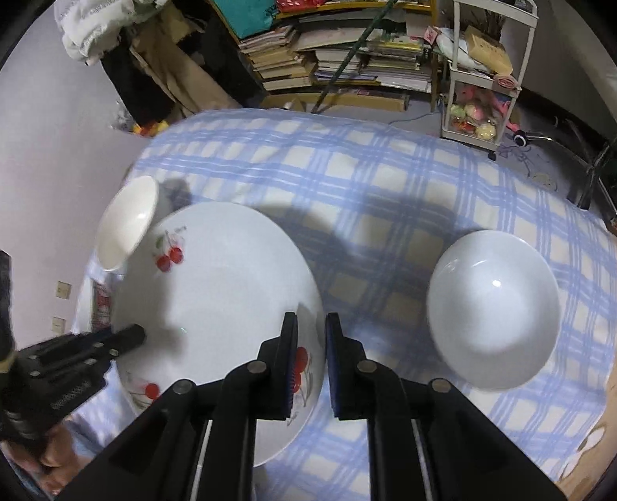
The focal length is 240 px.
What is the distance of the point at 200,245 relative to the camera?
182mm

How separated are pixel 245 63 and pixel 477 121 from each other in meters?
0.863

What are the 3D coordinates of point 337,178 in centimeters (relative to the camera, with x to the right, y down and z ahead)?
(2.9, -7.1, 23.3)

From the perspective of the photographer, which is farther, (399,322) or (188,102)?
(188,102)

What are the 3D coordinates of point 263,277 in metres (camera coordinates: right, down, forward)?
(-0.030, 0.018, 0.160)

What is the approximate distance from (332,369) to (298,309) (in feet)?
0.178

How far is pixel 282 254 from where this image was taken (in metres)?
0.148

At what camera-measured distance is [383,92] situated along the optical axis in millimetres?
732

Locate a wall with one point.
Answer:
[54, 154]

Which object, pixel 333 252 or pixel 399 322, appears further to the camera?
pixel 333 252

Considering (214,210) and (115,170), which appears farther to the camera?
(115,170)

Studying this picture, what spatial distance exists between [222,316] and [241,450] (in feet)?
0.446

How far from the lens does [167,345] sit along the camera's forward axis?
169mm

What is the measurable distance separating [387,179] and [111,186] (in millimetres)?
1282

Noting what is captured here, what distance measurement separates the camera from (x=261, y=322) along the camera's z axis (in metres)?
0.156

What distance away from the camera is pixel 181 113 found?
0.849 meters

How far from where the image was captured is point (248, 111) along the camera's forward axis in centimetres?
36.0

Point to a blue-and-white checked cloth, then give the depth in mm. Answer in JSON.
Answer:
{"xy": [350, 174], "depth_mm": 230}

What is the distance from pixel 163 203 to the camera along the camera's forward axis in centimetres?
25.1

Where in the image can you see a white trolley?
(483, 75)
